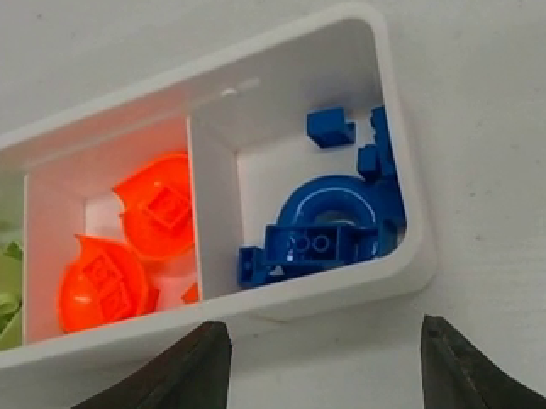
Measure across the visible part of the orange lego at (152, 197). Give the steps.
True size ≈ 4.4 cm
Endpoints: (150, 163), (157, 260)
Size in pixels = √((157 − 150)² + (260 − 163)²) = 97 px
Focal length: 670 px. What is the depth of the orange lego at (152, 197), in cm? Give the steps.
Depth = focal length × true size / size in pixels = 670 × 4.4 / 97 = 30.4 cm
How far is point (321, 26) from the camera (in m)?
0.230
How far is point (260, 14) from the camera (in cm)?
32.3
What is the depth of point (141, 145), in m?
0.285
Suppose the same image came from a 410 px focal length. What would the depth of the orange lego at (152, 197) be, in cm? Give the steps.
Depth = focal length × true size / size in pixels = 410 × 4.4 / 97 = 18.6 cm
